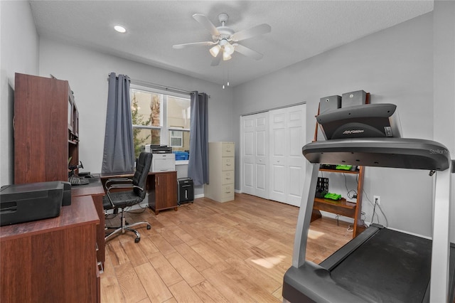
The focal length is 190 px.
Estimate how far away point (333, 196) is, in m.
2.781
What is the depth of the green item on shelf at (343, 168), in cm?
263.7
